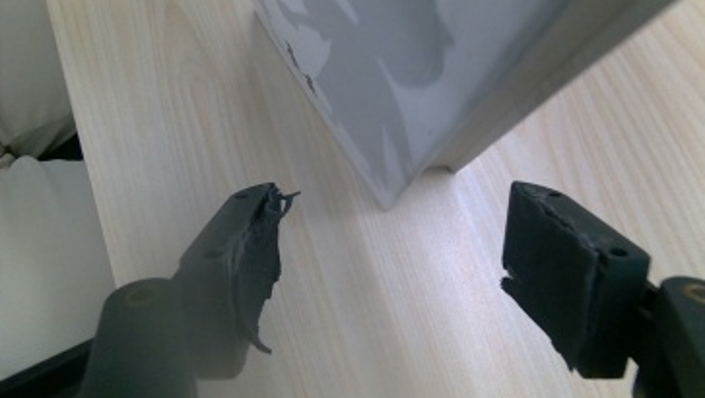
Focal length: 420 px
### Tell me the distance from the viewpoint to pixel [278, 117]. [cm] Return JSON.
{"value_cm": 24.3}

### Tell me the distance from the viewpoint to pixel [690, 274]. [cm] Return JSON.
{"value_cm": 22.6}

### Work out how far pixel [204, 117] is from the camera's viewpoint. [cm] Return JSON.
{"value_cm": 24.3}

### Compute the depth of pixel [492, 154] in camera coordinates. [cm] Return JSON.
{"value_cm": 23.7}

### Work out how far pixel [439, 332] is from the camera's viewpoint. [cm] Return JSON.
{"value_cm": 22.6}

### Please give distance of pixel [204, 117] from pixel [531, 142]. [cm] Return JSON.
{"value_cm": 18.8}

